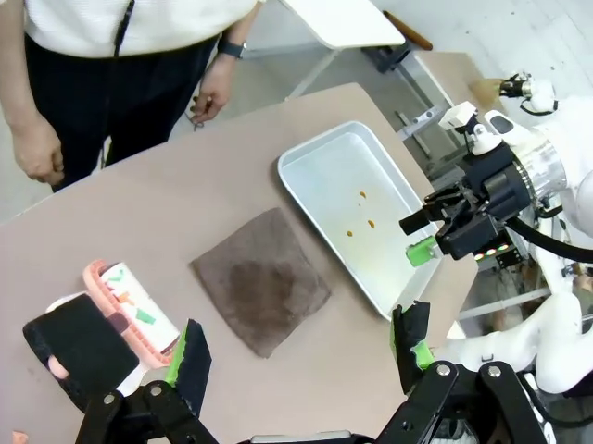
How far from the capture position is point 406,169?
79.9 cm

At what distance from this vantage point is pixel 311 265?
0.53 meters

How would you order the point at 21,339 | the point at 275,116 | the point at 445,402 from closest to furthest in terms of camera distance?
the point at 445,402, the point at 21,339, the point at 275,116

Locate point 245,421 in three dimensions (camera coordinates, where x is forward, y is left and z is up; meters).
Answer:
(0.385, 0.075, -0.237)

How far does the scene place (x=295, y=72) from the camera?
2333 mm

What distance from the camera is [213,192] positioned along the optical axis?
480 mm

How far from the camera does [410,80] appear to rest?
3667 mm

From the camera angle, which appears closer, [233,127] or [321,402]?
[321,402]

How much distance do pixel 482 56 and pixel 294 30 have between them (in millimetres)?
2150

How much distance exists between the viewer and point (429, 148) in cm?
302.7

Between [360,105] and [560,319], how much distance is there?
2.359 ft

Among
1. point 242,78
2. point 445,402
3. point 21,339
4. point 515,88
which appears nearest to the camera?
point 445,402

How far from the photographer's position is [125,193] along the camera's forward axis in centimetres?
40.3

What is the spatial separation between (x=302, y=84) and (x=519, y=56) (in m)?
2.87

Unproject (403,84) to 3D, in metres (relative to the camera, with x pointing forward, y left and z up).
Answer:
(3.589, -1.199, 1.845)

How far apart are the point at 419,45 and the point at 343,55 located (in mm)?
1048

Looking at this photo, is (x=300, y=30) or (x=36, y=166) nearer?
(x=36, y=166)

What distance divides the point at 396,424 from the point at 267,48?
255.2 centimetres

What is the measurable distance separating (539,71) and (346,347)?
3636 millimetres

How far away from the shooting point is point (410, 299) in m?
0.61

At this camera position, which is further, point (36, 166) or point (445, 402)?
point (36, 166)

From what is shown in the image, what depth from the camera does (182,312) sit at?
0.40 meters

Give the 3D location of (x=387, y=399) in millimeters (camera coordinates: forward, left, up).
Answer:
(523, -147, -279)
